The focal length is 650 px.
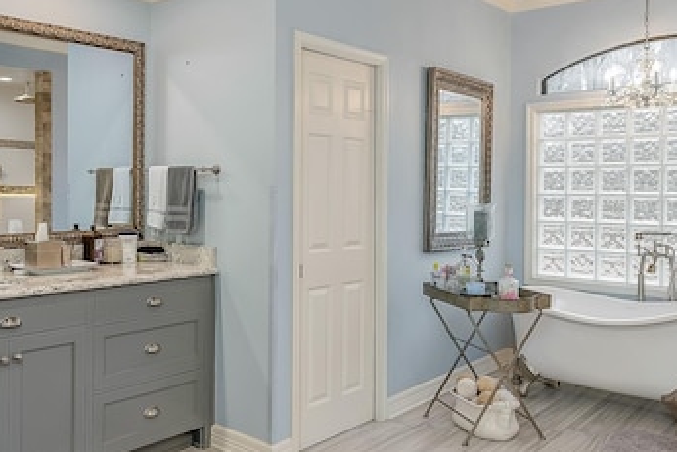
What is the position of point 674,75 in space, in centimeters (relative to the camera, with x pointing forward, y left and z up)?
(466, -222, 102)

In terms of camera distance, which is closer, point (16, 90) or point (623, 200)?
point (16, 90)

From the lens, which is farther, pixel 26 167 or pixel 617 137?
pixel 617 137

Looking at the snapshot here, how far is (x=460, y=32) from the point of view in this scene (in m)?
4.60

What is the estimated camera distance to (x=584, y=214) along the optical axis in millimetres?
5105

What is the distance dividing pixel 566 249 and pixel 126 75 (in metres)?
3.49

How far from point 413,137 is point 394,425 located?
1.75 metres

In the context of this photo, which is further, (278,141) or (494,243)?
(494,243)

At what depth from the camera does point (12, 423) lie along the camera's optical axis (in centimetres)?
250

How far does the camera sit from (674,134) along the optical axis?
475cm

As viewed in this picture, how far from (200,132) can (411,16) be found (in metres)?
1.59

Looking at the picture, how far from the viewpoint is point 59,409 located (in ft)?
8.76

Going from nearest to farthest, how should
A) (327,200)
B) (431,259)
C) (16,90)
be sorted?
(16,90) → (327,200) → (431,259)

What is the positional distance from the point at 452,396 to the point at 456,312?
0.57m

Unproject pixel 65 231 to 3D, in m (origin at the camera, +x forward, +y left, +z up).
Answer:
(3.26, 1.44, -0.03)

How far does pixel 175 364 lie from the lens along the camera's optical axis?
126 inches

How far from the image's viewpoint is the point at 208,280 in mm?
3354

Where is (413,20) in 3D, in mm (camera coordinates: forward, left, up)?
(4101, -458, 1292)

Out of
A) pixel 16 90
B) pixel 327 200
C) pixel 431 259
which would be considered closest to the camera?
pixel 16 90

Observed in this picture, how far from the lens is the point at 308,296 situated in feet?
11.4

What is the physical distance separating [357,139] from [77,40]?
64.7 inches

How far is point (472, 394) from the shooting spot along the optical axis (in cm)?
398

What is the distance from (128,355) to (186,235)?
78 cm
